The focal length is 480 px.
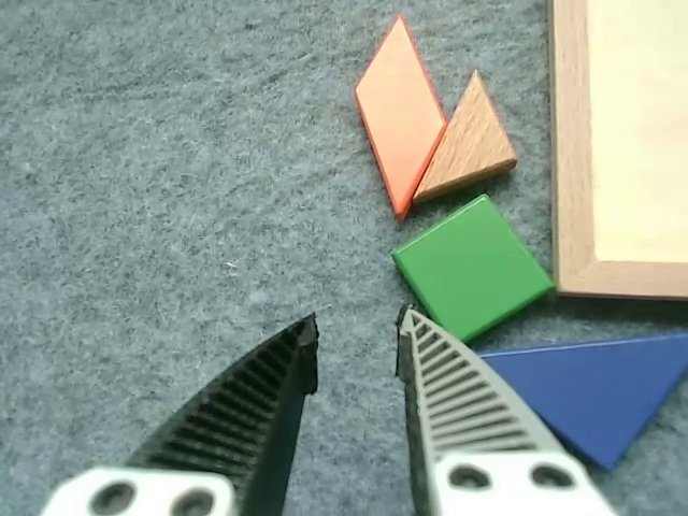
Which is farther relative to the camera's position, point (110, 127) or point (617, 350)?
point (110, 127)

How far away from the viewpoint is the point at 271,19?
0.194m

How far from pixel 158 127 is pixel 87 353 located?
91mm

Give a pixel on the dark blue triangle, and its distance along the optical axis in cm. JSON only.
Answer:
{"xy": [597, 388], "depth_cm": 13.1}

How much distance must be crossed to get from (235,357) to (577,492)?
0.120 meters

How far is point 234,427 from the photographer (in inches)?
3.45

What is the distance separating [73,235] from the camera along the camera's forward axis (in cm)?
19.2

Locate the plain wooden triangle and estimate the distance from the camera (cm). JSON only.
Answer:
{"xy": [468, 145], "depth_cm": 15.4}

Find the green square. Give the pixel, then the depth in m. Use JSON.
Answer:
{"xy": [473, 266], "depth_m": 0.146}

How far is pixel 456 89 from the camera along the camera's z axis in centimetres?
17.0

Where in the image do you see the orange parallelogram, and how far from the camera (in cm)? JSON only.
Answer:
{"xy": [400, 113], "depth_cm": 16.2}

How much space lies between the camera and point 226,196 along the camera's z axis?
0.593 feet

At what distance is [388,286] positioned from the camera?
0.523 feet

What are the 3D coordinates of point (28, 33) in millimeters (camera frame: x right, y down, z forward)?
(-145, -103, 222)

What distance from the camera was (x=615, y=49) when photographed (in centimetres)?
15.7

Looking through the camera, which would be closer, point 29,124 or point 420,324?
point 420,324

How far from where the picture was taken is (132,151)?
195 mm

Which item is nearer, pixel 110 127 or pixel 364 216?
pixel 364 216

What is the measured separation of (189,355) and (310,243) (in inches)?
2.26

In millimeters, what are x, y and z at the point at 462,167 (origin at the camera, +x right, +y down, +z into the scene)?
(38, -29, 153)
